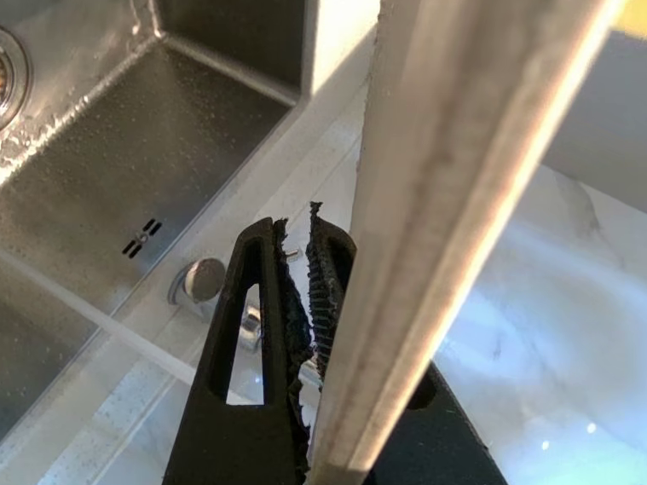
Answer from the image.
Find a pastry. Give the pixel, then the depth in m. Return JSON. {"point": null, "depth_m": null}
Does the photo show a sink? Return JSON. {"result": true}
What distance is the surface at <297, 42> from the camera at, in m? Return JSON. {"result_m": 0.592}
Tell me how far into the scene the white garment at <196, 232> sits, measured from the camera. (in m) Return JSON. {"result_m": null}
